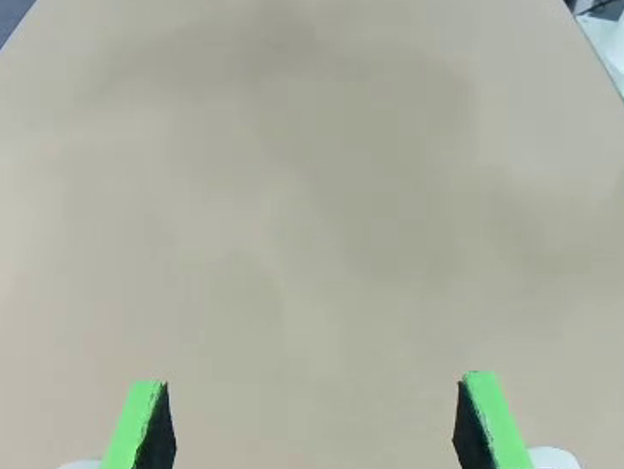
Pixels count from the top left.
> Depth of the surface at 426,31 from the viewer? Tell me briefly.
Maybe 22.9 inches.
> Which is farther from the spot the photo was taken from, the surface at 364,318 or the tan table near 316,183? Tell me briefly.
Probably the tan table near 316,183.
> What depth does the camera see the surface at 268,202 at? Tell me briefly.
Depth: 16.6 inches.
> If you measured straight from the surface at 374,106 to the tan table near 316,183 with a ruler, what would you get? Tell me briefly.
About 4.1 inches.
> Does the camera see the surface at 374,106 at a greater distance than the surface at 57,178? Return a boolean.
true
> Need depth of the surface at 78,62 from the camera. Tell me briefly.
Estimated at 21.0 inches.
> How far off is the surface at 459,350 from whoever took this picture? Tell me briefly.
Its depth is about 13.7 inches.
